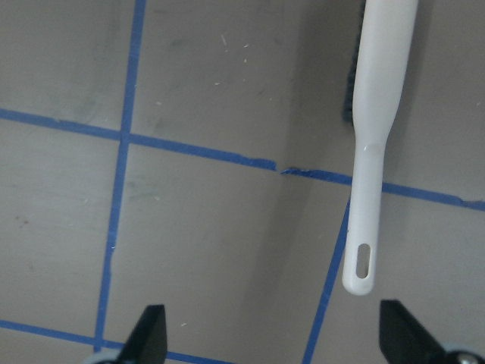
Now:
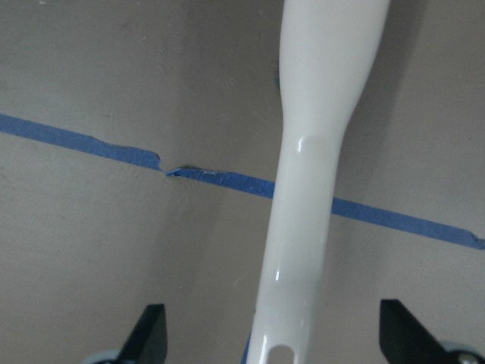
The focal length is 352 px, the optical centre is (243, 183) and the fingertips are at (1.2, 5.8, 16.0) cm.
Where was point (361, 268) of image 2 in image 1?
[395, 224]
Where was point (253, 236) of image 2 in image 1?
[330, 207]
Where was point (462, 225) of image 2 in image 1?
[453, 193]
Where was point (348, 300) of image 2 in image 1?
[387, 245]
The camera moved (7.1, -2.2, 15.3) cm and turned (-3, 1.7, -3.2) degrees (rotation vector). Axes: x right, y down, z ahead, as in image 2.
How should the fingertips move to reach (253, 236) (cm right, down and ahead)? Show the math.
Same point in image 1: (330, 207)
Lens distortion: small
With the camera's turn undone = (330, 207) rotated by (3, -1.7, 3.2) degrees = (318, 193)
Parallax in x = 318 - 253 = 65 px
Pixels from centre = 318 - 243 = 75 px
Depth = (focal length × move right - pixels from centre × move ahead) / parallax = (352 × 7.1 - 75 × 15.3) / 65 = (2499.2 - 1147.5) / 65 = 1351.7 / 65 = 20.8 cm
Right of the camera = (x - centre x) × depth / focal length = (253 - 243) × 20.8 / 352 = 0.6 cm
Down from the camera = (y - centre y) × depth / focal length = (236 - 183) × 20.8 / 352 = 3.1 cm
From the fingertips = (right, down, depth) - fingertips = (0.6, 3.1, 20.8) - (1.2, 5.8, 16.0) = (-0.6, -2.7, 4.8) cm
Between the fingers? no
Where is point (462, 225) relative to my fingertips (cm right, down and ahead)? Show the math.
Same point in image 1: (453, 193)
Lens distortion: small
With the camera's turn undone = (453, 193) rotated by (3, -1.7, 3.2) degrees = (439, 186)
Parallax in y = 186 - 225 = -39 px
Pixels from centre = 186 - 183 = 3 px
Depth = (focal length × move down - pixels from centre × move ahead) / parallax = (352 × (-2.2) - 3 × 15.3) / (-39) = (-774.4 - 45.9) / (-39) = -820.3 / (-39) = 21.0 cm
Right of the camera = (x - centre x) × depth / focal length = (462 - 243) × 21.0 / 352 = 13.1 cm
Down from the camera = (y - centre y) × depth / focal length = (225 - 183) × 21.0 / 352 = 2.5 cm
From the fingertips = (right, down, depth) - fingertips = (13.1, 2.5, 21.0) - (1.2, 5.8, 16.0) = (11.9, -3.3, 5.0) cm
Between the fingers? no
